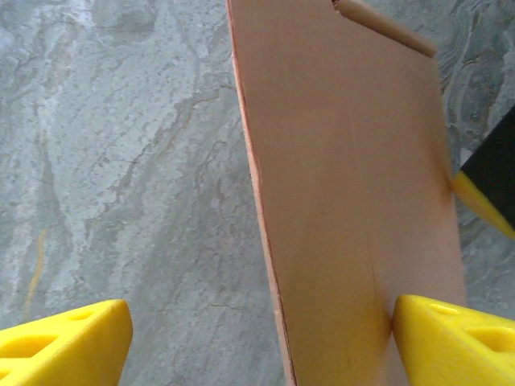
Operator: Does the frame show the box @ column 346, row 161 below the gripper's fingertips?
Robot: No.
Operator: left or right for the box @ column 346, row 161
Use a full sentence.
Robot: The side of the gripper that the box @ column 346, row 161 is on is the right.
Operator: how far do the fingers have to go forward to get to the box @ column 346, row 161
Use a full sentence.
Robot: The axial distance from the jaws to the box @ column 346, row 161 is 2 centimeters.
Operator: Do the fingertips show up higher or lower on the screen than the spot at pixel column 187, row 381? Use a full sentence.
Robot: The fingertips are higher in the photo.
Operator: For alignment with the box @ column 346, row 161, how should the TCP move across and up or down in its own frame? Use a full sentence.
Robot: The in-plane displacement from the gripper axis to the box @ column 346, row 161 amounts to 2 centimeters right and 4 centimeters up.
